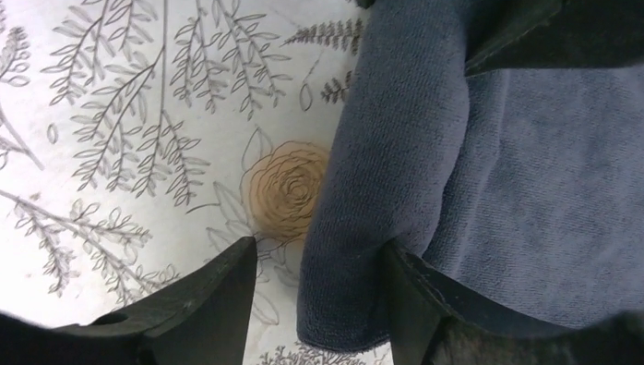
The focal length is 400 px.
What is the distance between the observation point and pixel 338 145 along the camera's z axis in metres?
0.138

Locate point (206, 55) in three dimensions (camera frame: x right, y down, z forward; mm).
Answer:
(-39, -42, 135)

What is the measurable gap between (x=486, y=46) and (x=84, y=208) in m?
0.139

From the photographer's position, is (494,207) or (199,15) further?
(494,207)

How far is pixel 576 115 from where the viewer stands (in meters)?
0.171

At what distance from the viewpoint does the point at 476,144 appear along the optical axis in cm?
15.1

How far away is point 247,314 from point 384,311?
0.050m

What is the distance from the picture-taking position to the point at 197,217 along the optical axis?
0.475 feet

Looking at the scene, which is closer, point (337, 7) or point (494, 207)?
point (337, 7)

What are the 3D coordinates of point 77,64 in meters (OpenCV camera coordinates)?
(-0.077, -0.037, 0.125)

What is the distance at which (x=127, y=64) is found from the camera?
0.129 metres

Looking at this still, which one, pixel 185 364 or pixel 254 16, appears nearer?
pixel 185 364

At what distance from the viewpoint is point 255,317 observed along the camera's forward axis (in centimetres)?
15.9

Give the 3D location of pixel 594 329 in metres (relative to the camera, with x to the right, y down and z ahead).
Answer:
(0.025, 0.014, 0.036)

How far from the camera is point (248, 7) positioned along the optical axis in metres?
0.136

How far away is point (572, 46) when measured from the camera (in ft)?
0.289

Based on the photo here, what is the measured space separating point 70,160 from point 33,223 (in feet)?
0.080

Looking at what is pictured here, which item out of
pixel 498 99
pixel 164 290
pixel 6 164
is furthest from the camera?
pixel 498 99

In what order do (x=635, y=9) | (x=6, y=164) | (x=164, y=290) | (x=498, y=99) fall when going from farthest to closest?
1. (x=498, y=99)
2. (x=6, y=164)
3. (x=164, y=290)
4. (x=635, y=9)

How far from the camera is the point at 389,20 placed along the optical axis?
0.132 metres

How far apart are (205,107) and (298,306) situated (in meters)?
0.078

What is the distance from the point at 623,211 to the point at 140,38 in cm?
21.8
